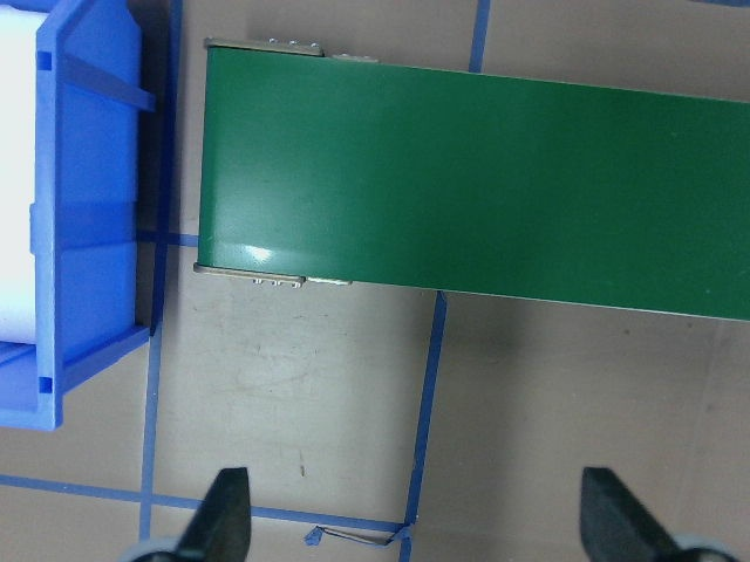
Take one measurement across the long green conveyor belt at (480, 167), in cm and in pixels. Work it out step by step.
True size ~ 14.8 cm
Edge pixels: (468, 291), (489, 76)
Size in pixels = sqrt((489 - 468)**2 + (291 - 76)**2) = 216 px
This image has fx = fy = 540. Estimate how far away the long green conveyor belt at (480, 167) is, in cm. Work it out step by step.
Depth = focal length * true size / size in pixels = 540 * 14.8 / 216 = 37.0 cm
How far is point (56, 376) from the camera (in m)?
0.333
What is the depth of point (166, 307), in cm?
46.4
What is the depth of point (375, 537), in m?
0.495
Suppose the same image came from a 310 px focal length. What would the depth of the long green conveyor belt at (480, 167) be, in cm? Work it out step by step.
Depth = focal length * true size / size in pixels = 310 * 14.8 / 216 = 21.2 cm
